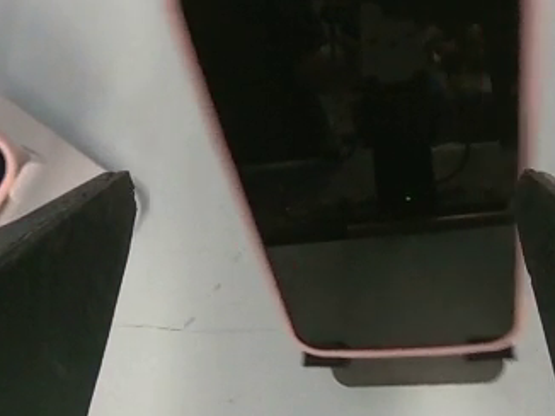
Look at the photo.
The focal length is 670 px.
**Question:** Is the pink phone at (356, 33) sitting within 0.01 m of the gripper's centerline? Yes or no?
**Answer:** No

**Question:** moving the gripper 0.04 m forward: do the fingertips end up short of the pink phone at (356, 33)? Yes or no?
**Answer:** No

